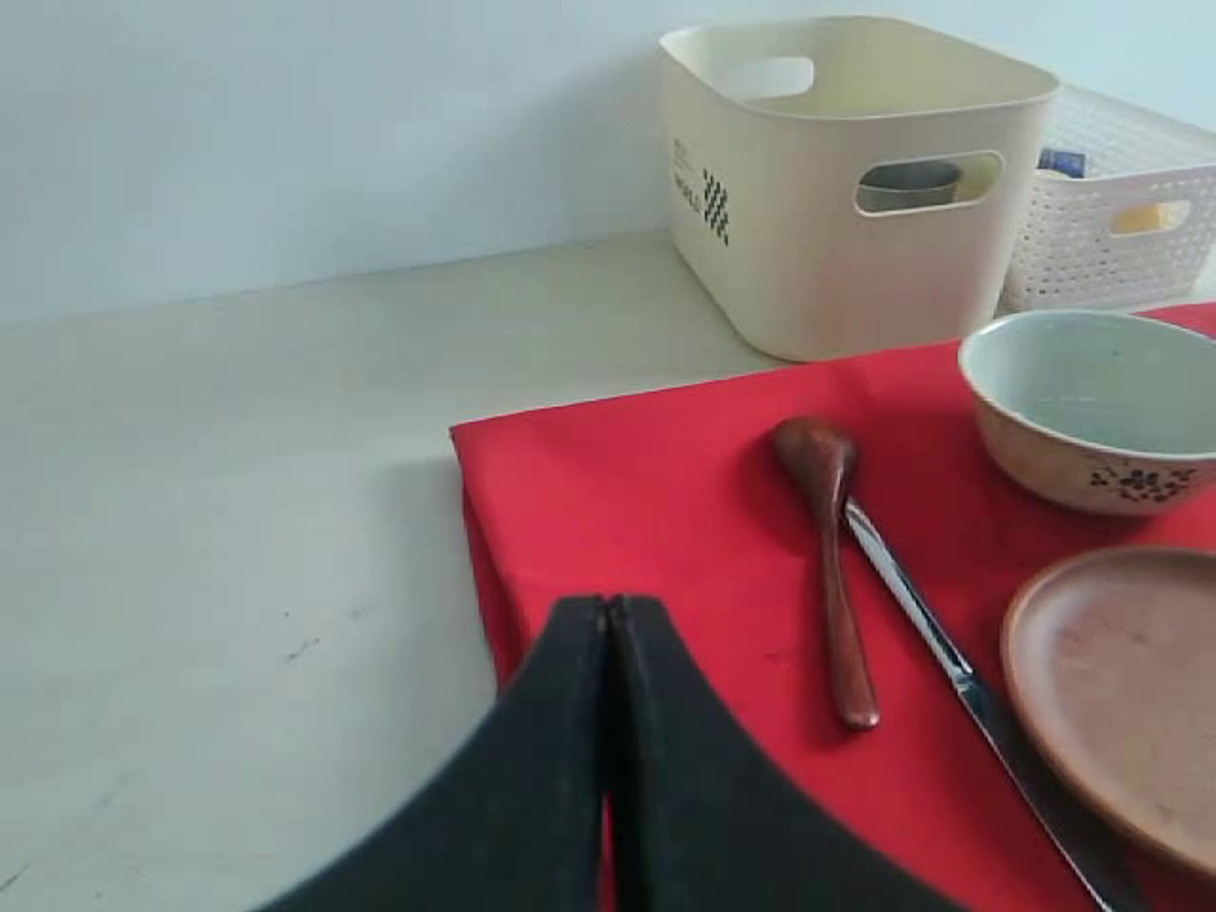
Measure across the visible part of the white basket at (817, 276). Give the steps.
Actual size ≈ 22.7 cm
Opposite edges: (671, 197), (1030, 177)
Size in the image = √((1030 - 671)² + (197 - 177)²) = 360 px
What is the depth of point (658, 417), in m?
0.467
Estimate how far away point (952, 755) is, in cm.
31.5
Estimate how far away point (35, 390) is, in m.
0.552
